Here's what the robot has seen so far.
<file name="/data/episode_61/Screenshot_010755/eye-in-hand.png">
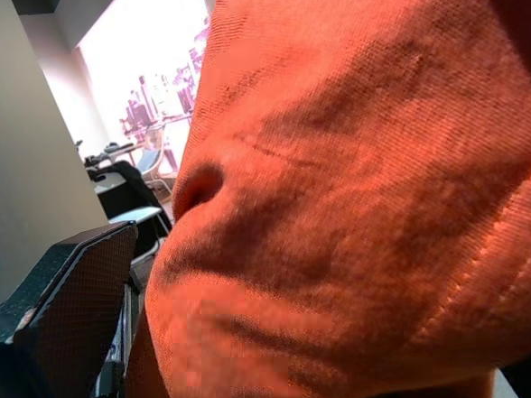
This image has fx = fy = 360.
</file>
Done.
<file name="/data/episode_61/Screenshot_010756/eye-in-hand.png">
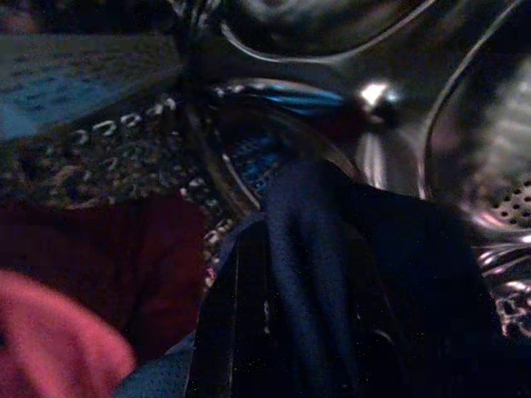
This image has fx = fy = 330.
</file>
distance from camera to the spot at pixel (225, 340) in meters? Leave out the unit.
0.07
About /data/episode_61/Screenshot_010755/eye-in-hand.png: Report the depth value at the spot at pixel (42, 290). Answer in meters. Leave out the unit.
0.06
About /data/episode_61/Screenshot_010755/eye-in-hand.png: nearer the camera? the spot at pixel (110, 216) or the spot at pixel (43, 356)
spot at pixel (43, 356)
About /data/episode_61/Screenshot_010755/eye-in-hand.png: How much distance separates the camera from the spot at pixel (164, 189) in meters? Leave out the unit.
3.47
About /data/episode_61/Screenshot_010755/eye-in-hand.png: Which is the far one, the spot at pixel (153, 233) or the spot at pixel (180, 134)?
spot at pixel (180, 134)
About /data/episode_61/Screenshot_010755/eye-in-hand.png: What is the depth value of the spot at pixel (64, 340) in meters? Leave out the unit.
0.07
